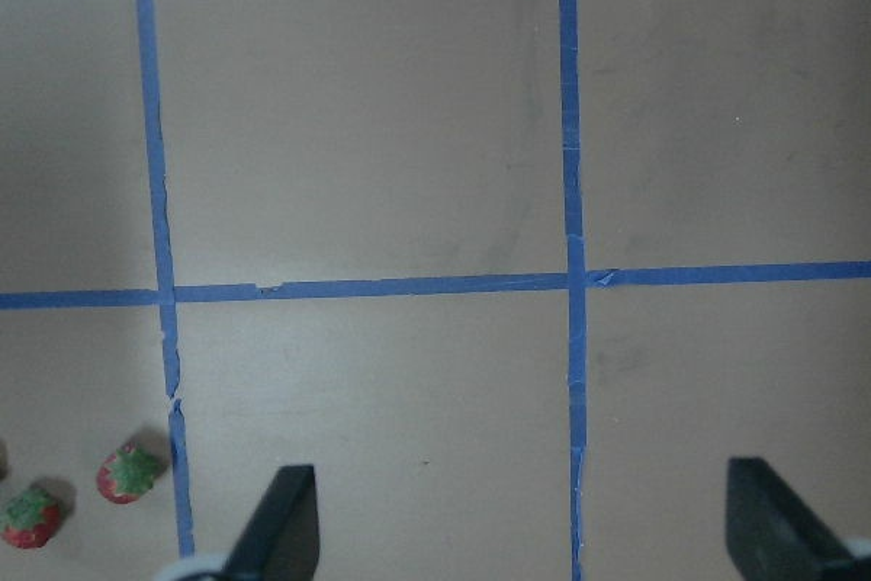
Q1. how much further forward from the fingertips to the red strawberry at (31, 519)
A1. around 21.8 cm

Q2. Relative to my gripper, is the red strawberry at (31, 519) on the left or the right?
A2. left

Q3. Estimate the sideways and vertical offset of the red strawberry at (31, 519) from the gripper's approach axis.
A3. 27.0 cm left, then 13.3 cm down

